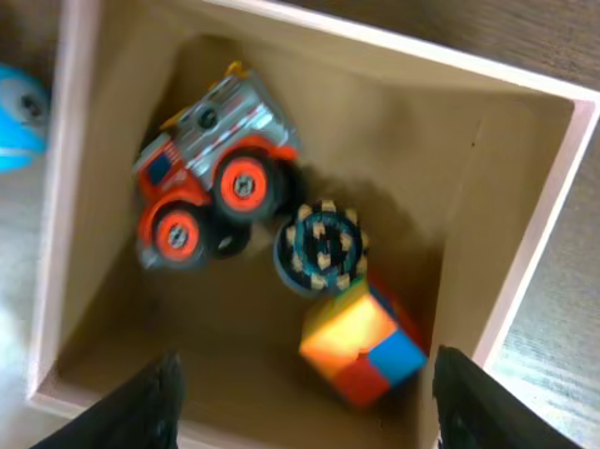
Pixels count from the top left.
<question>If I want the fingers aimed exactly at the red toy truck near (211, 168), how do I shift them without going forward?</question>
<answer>Left 44mm, then up 13mm.</answer>
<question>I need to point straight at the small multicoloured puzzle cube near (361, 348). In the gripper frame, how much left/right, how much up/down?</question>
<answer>Right 33mm, then down 80mm.</answer>
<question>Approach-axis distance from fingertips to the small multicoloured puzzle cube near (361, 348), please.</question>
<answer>99mm.</answer>
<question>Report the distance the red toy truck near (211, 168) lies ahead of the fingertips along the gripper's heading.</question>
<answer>122mm.</answer>
